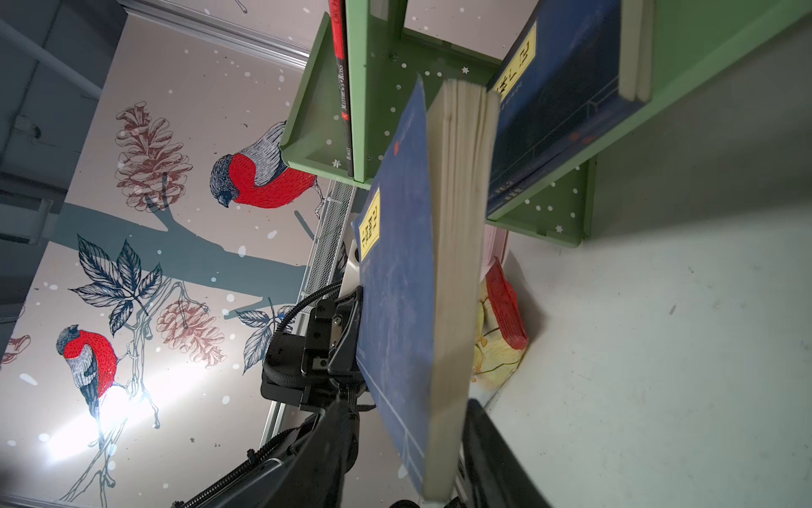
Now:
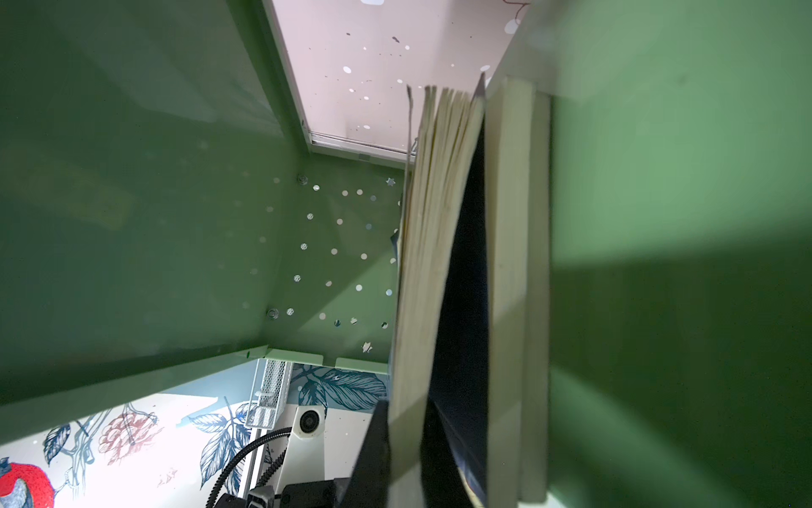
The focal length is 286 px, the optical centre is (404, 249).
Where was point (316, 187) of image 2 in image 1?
[404, 63]
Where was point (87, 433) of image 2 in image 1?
[147, 313]
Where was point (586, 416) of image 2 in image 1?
[686, 30]
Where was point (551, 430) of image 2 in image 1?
[654, 67]
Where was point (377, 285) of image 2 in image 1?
hidden
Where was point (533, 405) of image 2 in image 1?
[644, 53]
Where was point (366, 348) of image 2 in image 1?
hidden
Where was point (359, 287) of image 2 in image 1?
hidden
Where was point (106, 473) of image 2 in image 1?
[162, 349]
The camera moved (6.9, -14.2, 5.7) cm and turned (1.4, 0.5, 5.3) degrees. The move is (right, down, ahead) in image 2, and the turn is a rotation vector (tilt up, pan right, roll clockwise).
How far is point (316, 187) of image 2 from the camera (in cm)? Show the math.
Match in image 1: (404, 63)
Lens distortion: small, but non-square pixels can throw off triangulation
Estimated depth ≈ 29.6 cm
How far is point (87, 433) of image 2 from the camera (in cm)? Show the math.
Match in image 1: (147, 313)
Lens distortion: small, but non-square pixels can throw off triangulation
Estimated depth ≈ 57.0 cm
